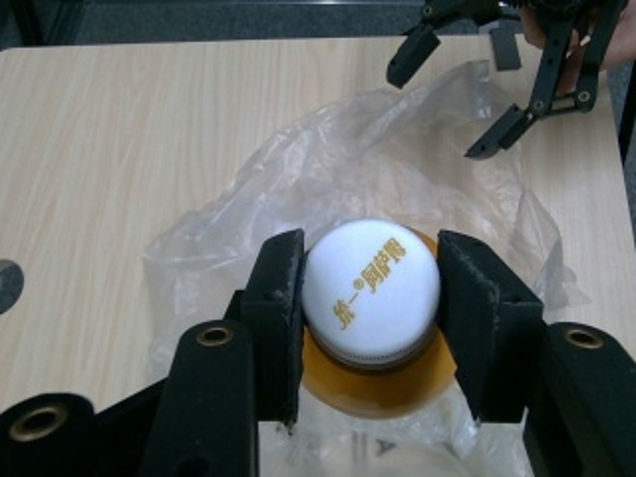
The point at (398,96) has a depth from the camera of 366 mm.
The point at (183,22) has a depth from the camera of 1287 mm.
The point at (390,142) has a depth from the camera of 363 mm.
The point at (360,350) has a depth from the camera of 87 mm.
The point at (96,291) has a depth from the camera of 363 mm.
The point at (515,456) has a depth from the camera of 264 mm.
